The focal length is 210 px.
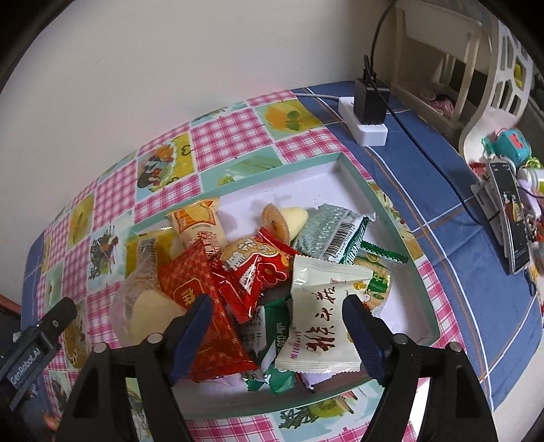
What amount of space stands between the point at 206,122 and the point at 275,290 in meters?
0.33

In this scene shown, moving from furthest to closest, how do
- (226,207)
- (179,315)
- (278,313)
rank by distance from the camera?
(226,207) → (278,313) → (179,315)

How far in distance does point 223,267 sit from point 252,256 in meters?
0.03

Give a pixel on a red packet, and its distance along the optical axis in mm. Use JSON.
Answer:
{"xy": [185, 274], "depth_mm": 165}

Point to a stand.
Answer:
(491, 210)

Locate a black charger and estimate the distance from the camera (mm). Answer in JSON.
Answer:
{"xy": [369, 112], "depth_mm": 227}

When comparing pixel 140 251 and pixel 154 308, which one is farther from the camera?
pixel 140 251

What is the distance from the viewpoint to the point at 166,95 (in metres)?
0.28

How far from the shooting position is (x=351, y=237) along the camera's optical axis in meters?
0.16

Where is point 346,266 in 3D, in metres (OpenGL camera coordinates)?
(0.054, -0.021, -0.152)

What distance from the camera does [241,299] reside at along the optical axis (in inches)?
5.82

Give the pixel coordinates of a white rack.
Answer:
(476,68)

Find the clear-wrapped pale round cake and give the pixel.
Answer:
(143, 312)

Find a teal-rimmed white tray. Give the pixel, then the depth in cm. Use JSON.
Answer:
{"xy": [354, 176], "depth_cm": 21.8}

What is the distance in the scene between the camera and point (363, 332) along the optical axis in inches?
3.11

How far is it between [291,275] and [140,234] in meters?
0.18

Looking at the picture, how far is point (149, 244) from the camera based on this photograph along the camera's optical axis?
0.18m

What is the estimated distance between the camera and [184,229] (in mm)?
192

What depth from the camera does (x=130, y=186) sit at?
29.9 centimetres

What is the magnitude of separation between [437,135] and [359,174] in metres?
0.25

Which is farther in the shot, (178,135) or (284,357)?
(178,135)

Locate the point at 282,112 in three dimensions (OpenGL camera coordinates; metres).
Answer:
(0.012, 0.227, -0.325)

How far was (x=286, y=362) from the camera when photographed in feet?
0.41
